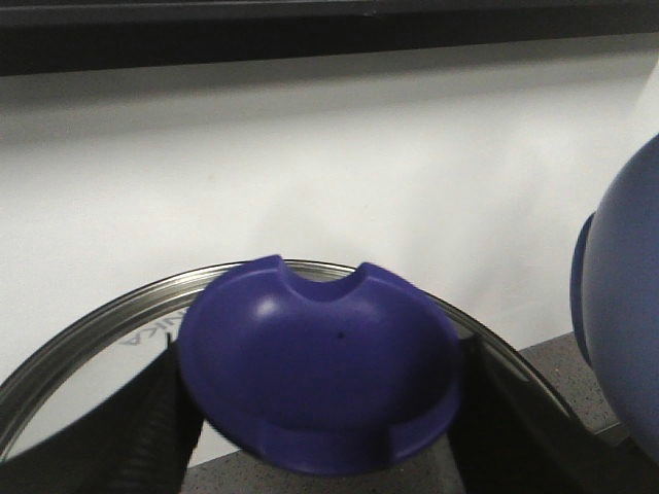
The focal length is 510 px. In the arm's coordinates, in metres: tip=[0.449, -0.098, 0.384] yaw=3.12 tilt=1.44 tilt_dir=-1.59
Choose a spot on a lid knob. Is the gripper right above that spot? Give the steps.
Lid knob: at (320, 376)
Where the gripper would land: (328, 370)
Offset right in the image ≈ -0.002 m
Offset up in the image ≈ -0.003 m
Image right, in the arm's axes = (cos(yaw), sin(yaw)) = (cos(3.12), sin(3.12)) = (-1.000, 0.022)
Image up, in the arm's axes = (-sin(yaw), cos(yaw)) = (-0.022, -1.000)
Move = offset right · image right + offset up · image up = -0.002 · (-1.000, 0.022) + (-0.003) · (-0.022, -1.000) = (0.002, 0.003) m
New position = tip + move = (0.449, -0.098) + (0.002, 0.003) = (0.451, -0.095) m
Distance to move = √(0.002² + 0.003²) = 0.004 m
Lined up (within 0.02 m)? 0.004 < 0.02, so yes
